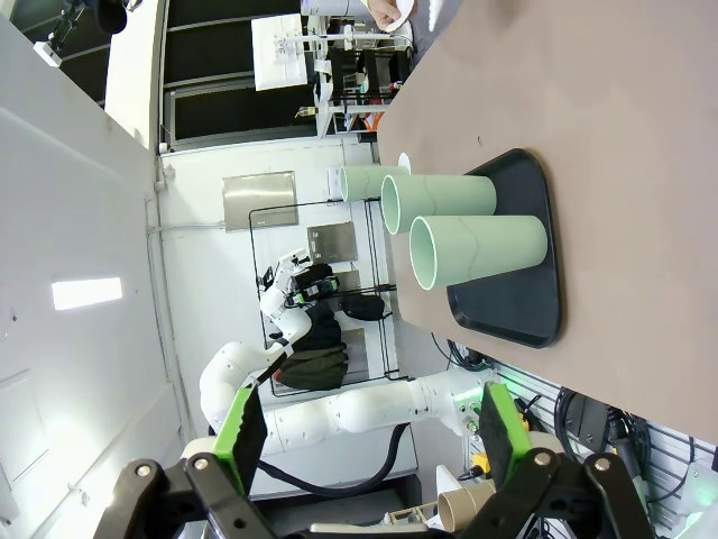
**Question:** Can you tell how far the surface at 339,36 is from the camera?
**Answer:** 8.3 ft

**Question:** Can you tell how far the tray near 516,304 is from the camera?
**Answer:** 1.9 ft

**Question:** At what distance from the camera does the surface at 272,93 appear?
**Answer:** 13.6 ft

**Question:** Judging from the image, how far is the tray near 516,304 from the surface at 619,60?
**Answer:** 1.2 ft

**Question:** Please verify whether the lens is less than 3 ft from the cups near 477,250.
**Answer:** yep

**Question:** Say whether the surface at 24,372 sits closer to the lens than the surface at 219,55 does.
**Answer:** yep

